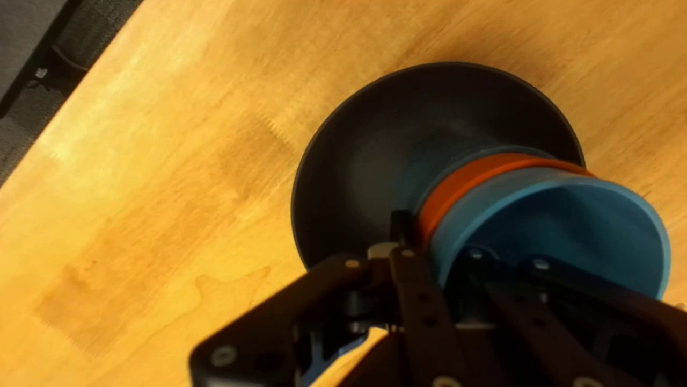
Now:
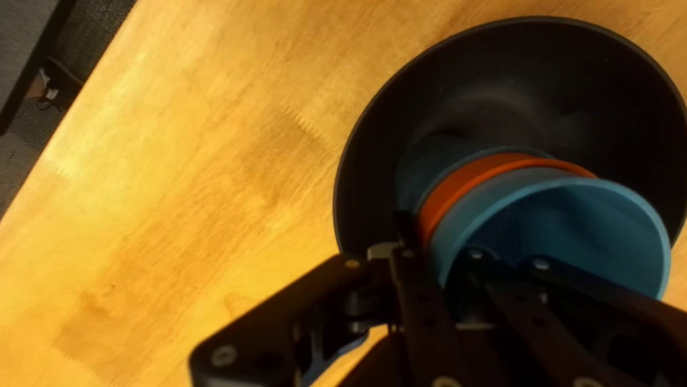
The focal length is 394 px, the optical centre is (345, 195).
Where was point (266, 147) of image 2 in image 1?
[241, 148]
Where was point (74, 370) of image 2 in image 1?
[53, 337]
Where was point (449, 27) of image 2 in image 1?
[404, 58]
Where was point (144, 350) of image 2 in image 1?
[119, 322]
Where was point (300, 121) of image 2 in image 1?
[273, 127]
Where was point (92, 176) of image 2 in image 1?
[82, 162]
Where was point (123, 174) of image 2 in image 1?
[111, 162]
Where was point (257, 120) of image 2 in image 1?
[235, 124]
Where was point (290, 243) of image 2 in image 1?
[257, 233]
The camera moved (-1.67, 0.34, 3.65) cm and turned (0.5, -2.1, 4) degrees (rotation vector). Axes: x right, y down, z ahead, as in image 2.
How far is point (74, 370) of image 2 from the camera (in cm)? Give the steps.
Match in image 1: (53, 337)
Lens distortion: small
Without the rotation = (53, 337) rotated by (-0.5, 2.1, -4) degrees = (84, 356)
Disparity in y = 356 - 370 = -14 px
Pixels from centre = 356 - 195 = 161 px
Depth = (focal length · move down - pixels from centre · move ahead) / disparity = (394 · 0.34 - 161 · 3.65) / (-14) = (133.96 - 587.65) / (-14) = -453.69 / (-14) = 32.4 cm
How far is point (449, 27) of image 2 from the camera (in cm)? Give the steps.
Match in image 1: (404, 58)
Lens distortion: small
Without the rotation = (404, 58) rotated by (-0.5, 2.1, -4) degrees = (409, 57)
Disparity in x = 409 - 449 = -40 px
Pixels from centre = 409 - 345 = 64 px
Depth = (focal length · move right - pixels from centre · move ahead) / disparity = (394 · (-1.67) - 64 · 3.65) / (-40) = (-657.98 - 233.6) / (-40) = -891.58 / (-40) = 22.3 cm
